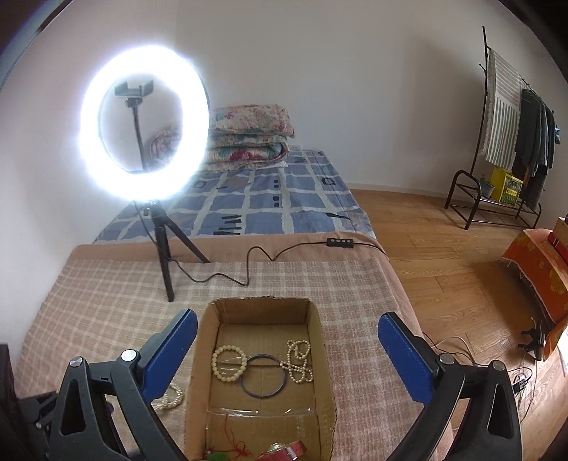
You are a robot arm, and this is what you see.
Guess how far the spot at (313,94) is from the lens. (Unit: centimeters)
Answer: approx. 120.9 cm
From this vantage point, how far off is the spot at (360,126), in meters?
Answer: approx. 1.340 m
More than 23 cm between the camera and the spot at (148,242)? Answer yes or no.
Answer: yes
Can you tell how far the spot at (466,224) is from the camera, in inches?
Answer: approx. 48.2 in
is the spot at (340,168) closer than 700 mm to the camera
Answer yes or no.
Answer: no
